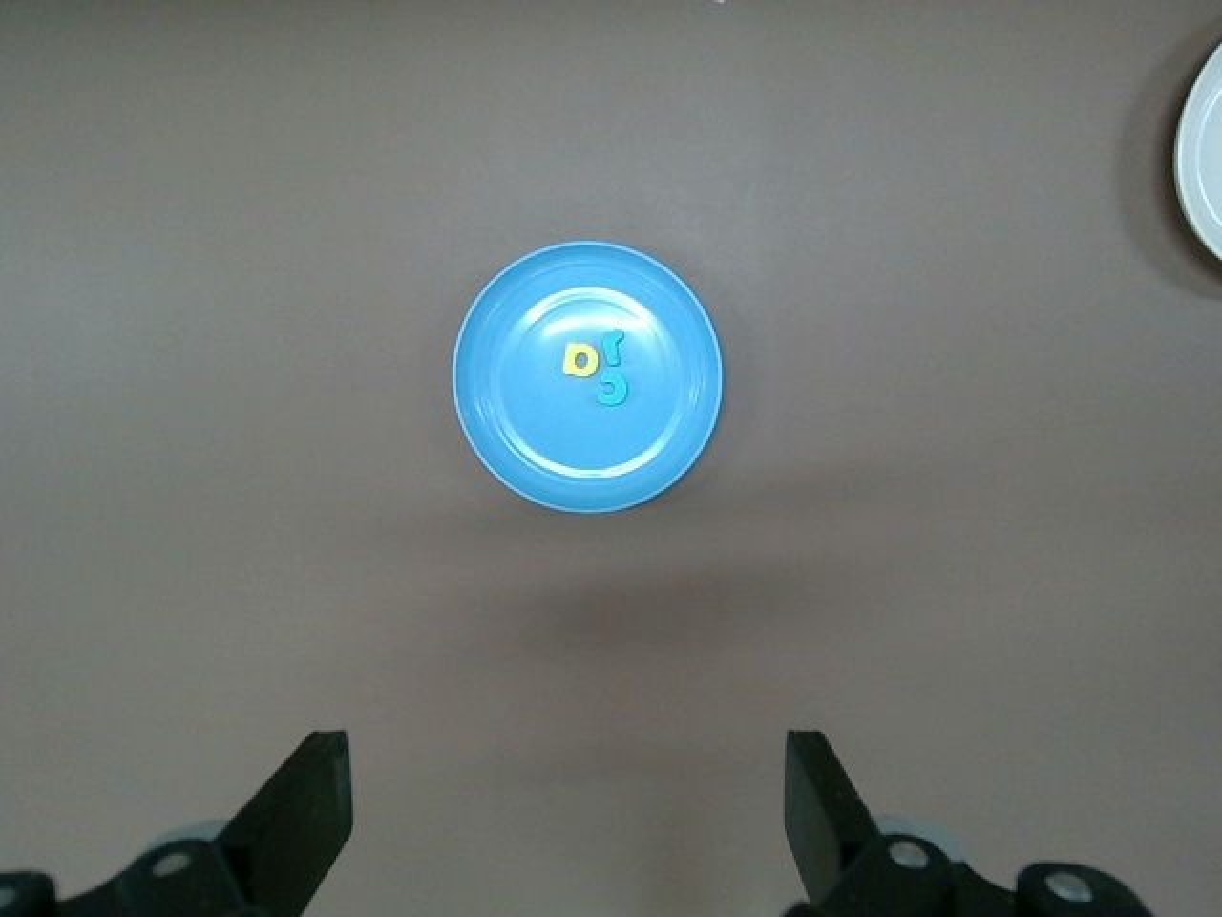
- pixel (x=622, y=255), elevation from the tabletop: 0.8 in
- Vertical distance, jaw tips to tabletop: 16.4 in
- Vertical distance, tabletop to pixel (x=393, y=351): 0.0 in
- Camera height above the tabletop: 22.4 in
